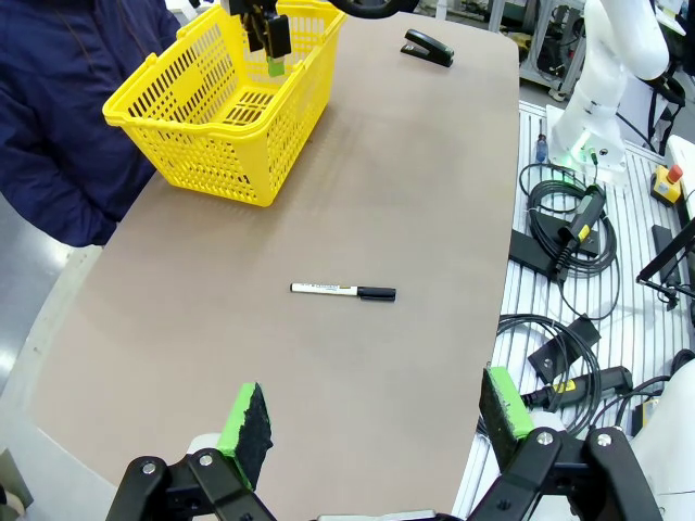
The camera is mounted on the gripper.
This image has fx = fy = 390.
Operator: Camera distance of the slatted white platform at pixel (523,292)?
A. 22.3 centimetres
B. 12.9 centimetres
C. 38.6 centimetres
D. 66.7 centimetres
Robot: D
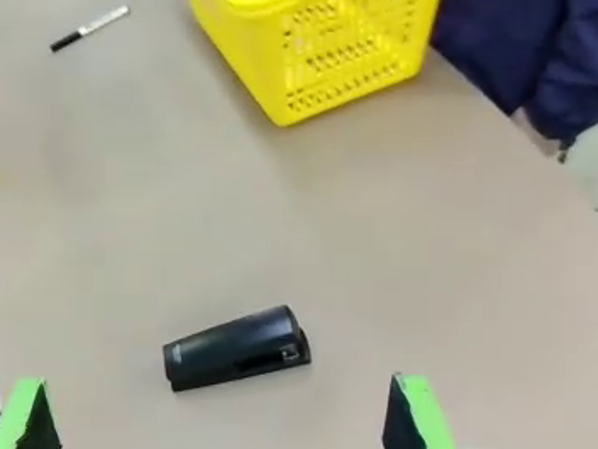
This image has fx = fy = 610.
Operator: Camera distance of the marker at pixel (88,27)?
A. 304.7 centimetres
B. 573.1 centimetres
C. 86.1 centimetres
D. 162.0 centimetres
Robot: C
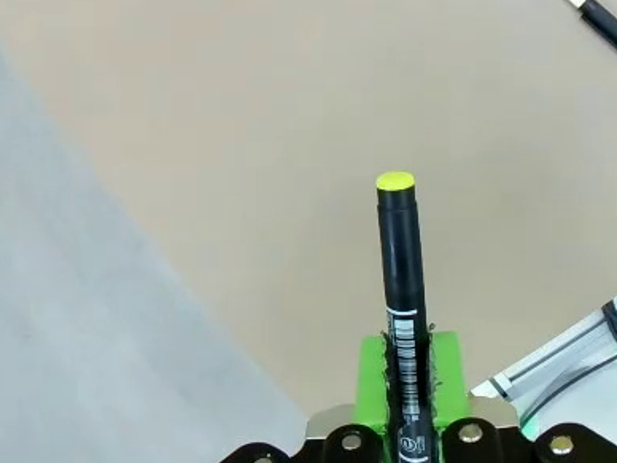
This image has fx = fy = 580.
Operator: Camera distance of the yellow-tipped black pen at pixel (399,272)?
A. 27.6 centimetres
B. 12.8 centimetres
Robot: B
